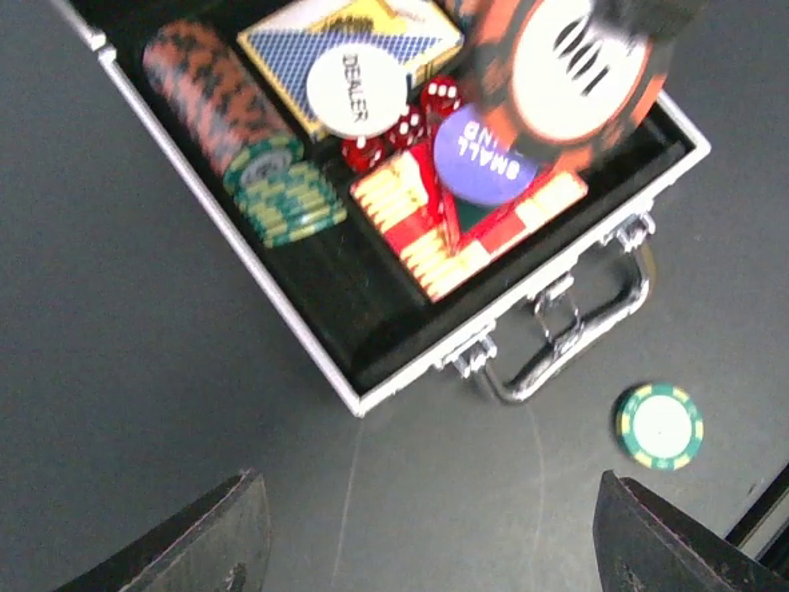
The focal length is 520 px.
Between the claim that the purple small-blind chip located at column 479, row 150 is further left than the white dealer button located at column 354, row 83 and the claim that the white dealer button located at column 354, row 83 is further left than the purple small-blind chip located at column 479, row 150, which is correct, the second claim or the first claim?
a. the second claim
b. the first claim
a
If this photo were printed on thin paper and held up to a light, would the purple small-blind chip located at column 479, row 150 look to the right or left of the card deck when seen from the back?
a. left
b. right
a
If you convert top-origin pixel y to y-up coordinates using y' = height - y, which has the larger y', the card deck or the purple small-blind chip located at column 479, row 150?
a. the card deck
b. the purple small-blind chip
a
